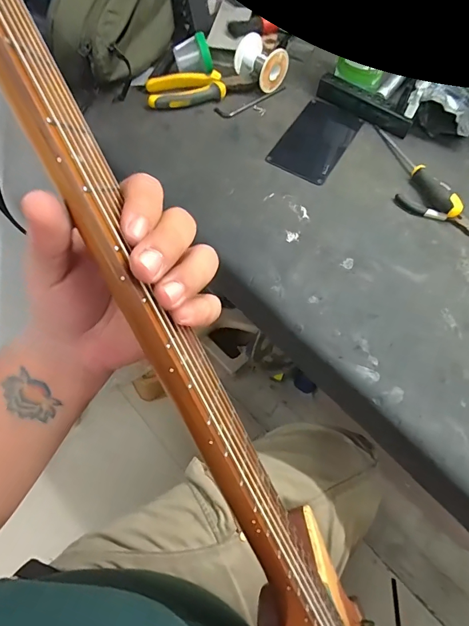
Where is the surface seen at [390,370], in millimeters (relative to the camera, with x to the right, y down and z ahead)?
(152, 56, 374)

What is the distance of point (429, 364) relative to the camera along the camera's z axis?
379 mm

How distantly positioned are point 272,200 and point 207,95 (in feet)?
0.630

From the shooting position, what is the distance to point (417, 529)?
97.6 cm

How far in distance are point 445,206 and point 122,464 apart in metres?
1.097

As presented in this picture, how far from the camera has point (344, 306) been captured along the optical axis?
401mm

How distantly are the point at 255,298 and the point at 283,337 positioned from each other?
0.169ft

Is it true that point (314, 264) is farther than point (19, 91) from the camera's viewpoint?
Yes

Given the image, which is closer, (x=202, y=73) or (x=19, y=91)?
(x=19, y=91)

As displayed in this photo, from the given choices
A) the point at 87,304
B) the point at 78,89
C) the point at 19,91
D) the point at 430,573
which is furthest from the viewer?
the point at 430,573

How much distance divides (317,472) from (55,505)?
0.955m

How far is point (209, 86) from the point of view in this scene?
52.8 centimetres

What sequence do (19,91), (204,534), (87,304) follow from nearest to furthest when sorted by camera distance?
(19,91) < (87,304) < (204,534)

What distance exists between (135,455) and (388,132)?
107.7 centimetres

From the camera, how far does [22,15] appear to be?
0.609ft

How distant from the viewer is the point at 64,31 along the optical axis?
449 mm

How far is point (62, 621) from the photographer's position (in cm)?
21.1

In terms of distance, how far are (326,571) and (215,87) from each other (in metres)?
0.597

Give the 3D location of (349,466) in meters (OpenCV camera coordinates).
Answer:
(0.137, 0.184, 0.460)

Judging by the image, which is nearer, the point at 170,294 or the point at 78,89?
the point at 170,294

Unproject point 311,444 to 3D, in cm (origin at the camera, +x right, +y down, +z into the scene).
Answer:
(9.9, 16.8, 49.1)

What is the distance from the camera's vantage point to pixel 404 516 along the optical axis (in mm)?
982

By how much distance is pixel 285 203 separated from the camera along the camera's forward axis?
1.534 ft
